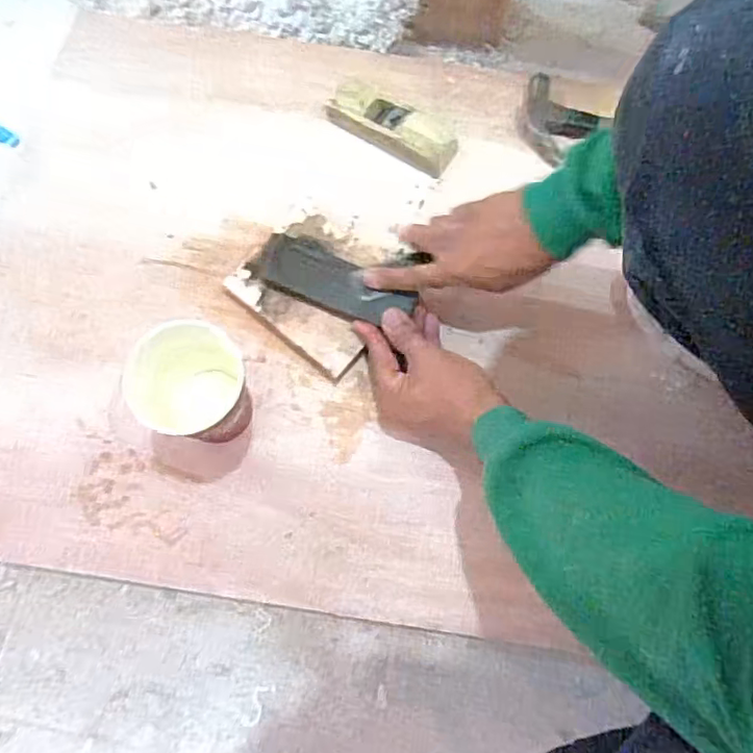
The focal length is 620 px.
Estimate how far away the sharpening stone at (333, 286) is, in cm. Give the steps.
Edge pixels: (259, 250), (410, 315)
Physical size: about 15.9 cm
Size in the image = sqrt((410 - 259)^2 + (315 - 250)^2) = 164 px
Distance from the camera = focal length * physical size / size in the image = 620 * 15.9 / 164 = 60.1 cm
